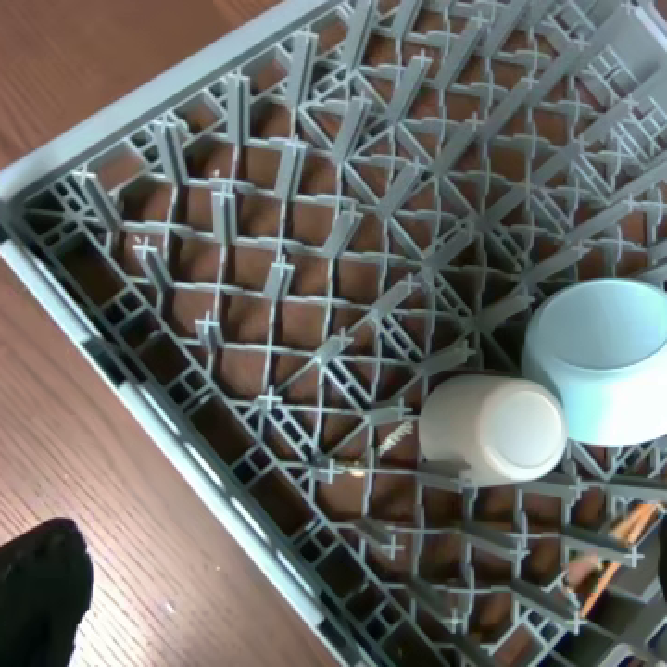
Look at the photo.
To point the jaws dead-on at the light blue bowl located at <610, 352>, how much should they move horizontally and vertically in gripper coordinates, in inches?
right by 5.9 inches / down by 3.9 inches
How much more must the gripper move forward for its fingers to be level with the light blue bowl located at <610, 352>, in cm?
25.4 centimeters
